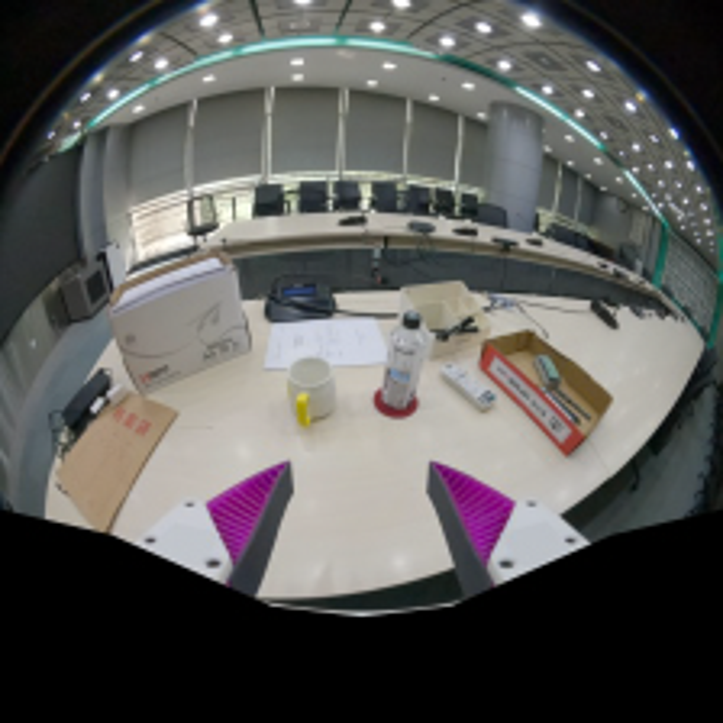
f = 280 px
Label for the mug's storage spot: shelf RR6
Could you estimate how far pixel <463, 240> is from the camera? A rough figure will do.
6 ft
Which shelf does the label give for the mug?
Shelf RR6
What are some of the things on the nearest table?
A mug, a bottle, boxes, paper, a power strip and an envelope
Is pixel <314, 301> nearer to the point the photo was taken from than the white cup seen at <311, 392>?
no
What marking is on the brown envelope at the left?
It has red printed characters on it.
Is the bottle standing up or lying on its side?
Standing upright
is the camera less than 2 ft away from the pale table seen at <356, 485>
yes
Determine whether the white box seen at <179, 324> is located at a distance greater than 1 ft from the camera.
yes
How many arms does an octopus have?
An octopus has eight arms.
